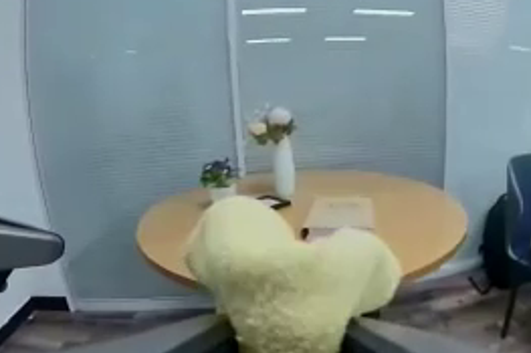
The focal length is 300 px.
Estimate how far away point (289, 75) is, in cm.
140.1
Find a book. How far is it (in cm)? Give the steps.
Pixel: (342, 216)
Edges: (307, 216), (374, 216)
Size in the image = 374 - 307 = 67 px
Physical size ≈ 15.6 cm
Distance = focal length × physical size / size in the image = 300 × 15.6 / 67 = 69.9 cm
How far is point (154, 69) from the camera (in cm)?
129.2
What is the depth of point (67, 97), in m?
1.247
